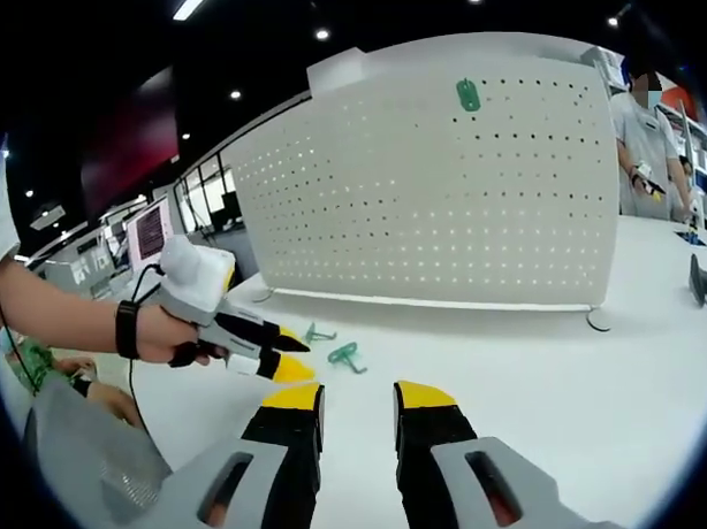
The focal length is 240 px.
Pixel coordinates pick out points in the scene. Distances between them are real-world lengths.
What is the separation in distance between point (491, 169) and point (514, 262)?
136 mm

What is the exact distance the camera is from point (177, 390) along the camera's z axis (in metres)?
0.282

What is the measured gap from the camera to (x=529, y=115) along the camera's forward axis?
0.668 feet

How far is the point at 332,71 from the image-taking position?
7.186ft

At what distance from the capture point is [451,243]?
33.2 centimetres

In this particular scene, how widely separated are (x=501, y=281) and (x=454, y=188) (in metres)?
0.155

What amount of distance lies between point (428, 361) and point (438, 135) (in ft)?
0.965

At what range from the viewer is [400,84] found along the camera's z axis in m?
0.265

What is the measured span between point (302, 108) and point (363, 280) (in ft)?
1.063

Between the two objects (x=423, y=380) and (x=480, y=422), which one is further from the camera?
(x=423, y=380)

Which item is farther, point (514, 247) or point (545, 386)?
point (514, 247)

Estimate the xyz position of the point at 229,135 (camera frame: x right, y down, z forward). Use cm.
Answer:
(-253.0, -265.3, 399.7)

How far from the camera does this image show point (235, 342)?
8.11 inches

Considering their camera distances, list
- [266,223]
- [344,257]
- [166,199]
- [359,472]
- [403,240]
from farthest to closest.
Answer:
1. [166,199]
2. [266,223]
3. [344,257]
4. [403,240]
5. [359,472]

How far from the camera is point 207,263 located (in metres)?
0.191

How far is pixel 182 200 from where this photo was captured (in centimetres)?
502.0

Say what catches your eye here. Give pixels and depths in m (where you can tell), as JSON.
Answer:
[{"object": "pegboard", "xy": [447, 205], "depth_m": 0.312}, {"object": "person", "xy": [648, 136]}, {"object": "mounted hook", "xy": [468, 96], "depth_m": 0.232}]

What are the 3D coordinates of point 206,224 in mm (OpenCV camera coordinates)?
(-3358, -924, 4802)
